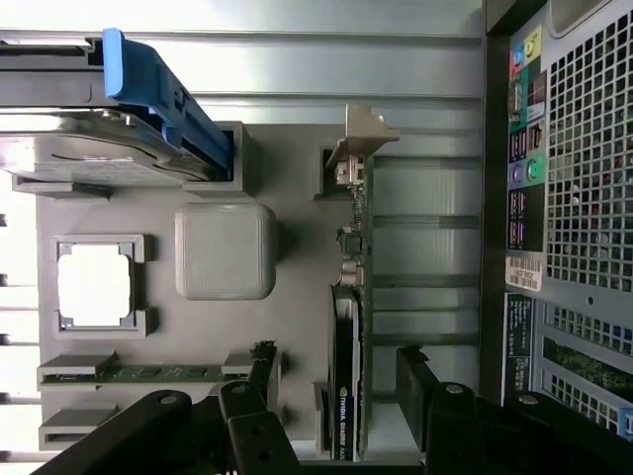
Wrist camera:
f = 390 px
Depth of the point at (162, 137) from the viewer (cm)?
12.6 cm
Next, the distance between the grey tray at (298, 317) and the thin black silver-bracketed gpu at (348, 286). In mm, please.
78 mm
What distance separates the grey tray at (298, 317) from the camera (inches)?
10.1 in
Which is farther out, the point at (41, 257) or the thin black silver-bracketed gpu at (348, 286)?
the point at (41, 257)
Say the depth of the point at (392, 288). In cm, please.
26.1 cm
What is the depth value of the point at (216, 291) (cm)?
11.4 cm
